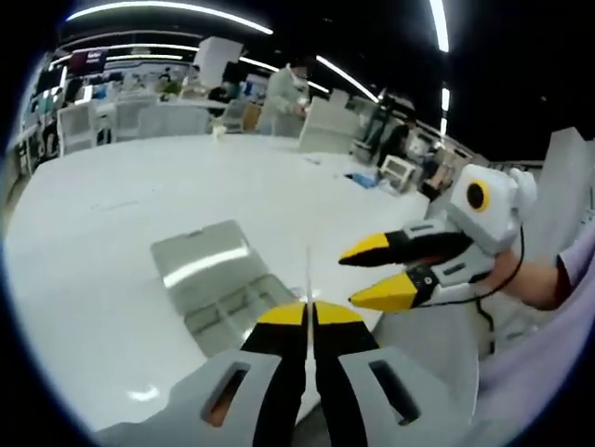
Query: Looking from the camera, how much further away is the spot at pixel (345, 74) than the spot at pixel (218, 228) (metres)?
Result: 3.838
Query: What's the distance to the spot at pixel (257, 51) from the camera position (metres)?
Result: 3.802
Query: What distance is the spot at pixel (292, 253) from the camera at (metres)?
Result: 0.434
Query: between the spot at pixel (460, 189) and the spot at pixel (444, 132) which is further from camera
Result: spot at pixel (444, 132)
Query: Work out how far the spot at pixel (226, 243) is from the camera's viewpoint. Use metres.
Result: 0.317
